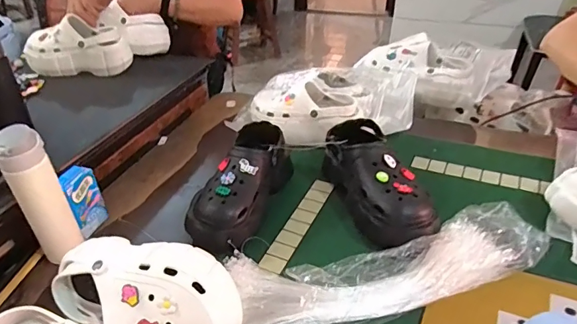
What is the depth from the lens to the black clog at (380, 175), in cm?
75.1
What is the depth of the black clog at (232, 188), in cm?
77.1
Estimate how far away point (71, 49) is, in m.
1.033
